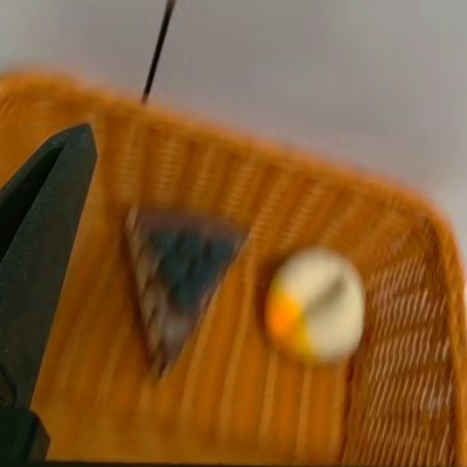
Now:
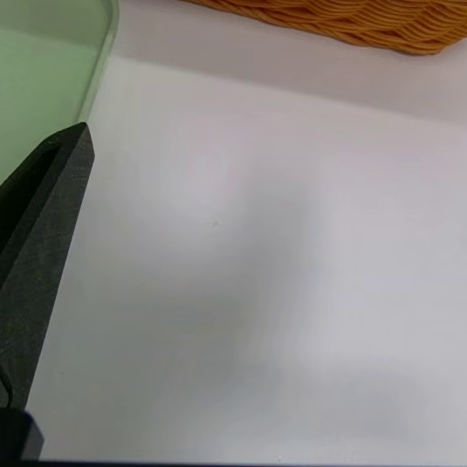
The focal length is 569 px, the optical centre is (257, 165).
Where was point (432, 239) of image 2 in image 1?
out of view
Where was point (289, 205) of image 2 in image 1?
out of view
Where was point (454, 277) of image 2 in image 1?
out of view
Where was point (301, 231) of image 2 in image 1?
out of view
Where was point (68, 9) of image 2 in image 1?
out of view
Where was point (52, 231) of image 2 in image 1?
on the gripper
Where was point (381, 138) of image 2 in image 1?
out of view
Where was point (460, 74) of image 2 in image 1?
out of view
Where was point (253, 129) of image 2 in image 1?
out of view
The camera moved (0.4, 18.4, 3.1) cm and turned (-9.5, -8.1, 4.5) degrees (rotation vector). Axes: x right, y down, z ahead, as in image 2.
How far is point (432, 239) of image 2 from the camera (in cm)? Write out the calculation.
In image 1: out of view, so can't triangulate
Depth by eye ≈ 27.0 cm
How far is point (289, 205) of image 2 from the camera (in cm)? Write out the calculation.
In image 1: out of view, so can't triangulate
Depth by eye ≈ 26.6 cm
